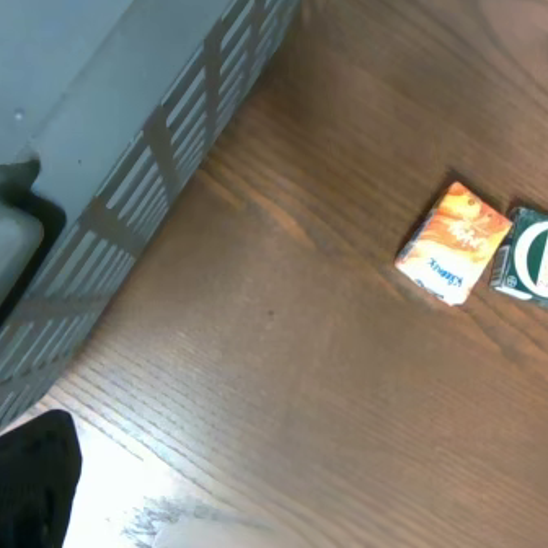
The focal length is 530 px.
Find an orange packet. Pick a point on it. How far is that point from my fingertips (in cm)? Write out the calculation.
Where the fingertips would meet: pixel (325, 443), depth ≈ 9.5 cm
Orange packet: pixel (447, 253), depth ≈ 36.9 cm
Forward = object depth − fingertip depth = 36.9 − 9.5 = 27.4 cm
Right of the fingertips ≈ 8.2 cm
Down from the fingertips ≈ -3.5 cm
Straight-line distance = √(forward² + right² + down²) = √(27.4² + 8.2² + (-3.5)²) = 28.8 cm
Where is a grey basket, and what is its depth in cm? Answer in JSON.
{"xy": [114, 114], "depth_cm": 17.5}
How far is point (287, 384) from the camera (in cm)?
37.1
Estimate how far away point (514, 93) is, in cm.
42.9
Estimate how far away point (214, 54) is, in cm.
20.9
